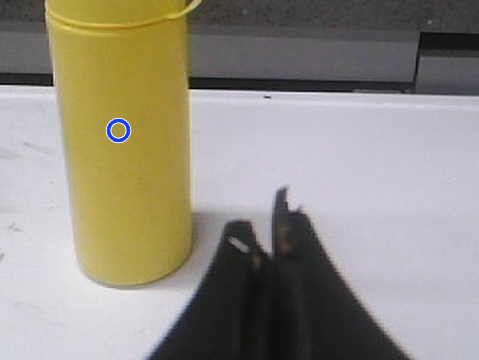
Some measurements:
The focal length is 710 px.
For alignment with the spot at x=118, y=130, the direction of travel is left.
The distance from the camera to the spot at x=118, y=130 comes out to 12.6 inches.
